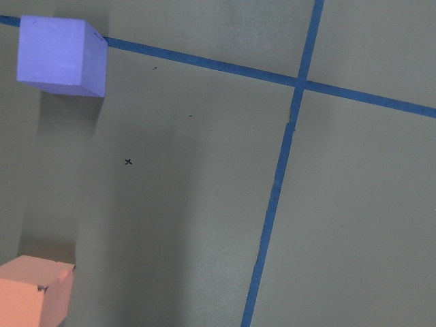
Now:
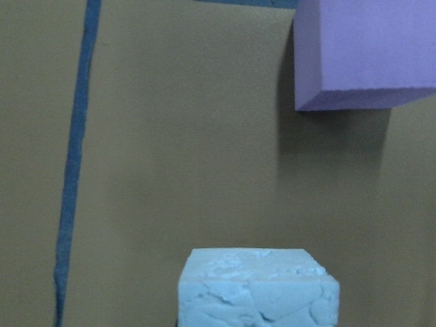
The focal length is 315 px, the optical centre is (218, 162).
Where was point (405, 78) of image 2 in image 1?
[55, 78]
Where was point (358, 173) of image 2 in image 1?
[82, 131]
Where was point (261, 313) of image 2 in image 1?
out of view
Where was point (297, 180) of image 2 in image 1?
[47, 132]
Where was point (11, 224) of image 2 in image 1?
out of view
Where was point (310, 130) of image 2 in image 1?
[57, 104]
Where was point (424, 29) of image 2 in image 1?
[66, 55]
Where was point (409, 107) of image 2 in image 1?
[114, 98]
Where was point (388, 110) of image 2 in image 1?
[102, 97]
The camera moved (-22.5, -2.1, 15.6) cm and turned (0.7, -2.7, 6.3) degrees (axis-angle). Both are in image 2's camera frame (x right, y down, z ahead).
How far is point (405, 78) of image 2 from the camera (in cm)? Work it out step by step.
Same point in image 1: (55, 78)
Lens distortion: small
Corrected for the turn = (55, 78) rotated by (-0.7, 2.7, -6.3) degrees = (66, 101)
Shift in x = 66 − 405 = -339 px
Pixels from centre = 66 − 218 = -152 px
Depth = (focal length × move right − pixels from centre × move ahead) ÷ shift = (315 × (-22.5) − (-152) × 15.6) ÷ (-339) = (-7087.5 − (-2371.2)) ÷ (-339) = -4716.3 ÷ (-339) = 13.9 cm
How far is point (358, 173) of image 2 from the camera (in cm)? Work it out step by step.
Same point in image 1: (82, 131)
Lens distortion: small
Corrected for the turn = (82, 131) rotated by (-0.7, 2.7, -6.3) degrees = (97, 149)
Shift in x = 97 − 358 = -261 px
Pixels from centre = 97 − 218 = -121 px
Depth = (focal length × move right − pixels from centre × move ahead) ÷ shift = (315 × (-22.5) − (-121) × 15.6) ÷ (-261) = (-7087.5 − (-1887.6)) ÷ (-261) = -5199.9 ÷ (-261) = 19.9 cm
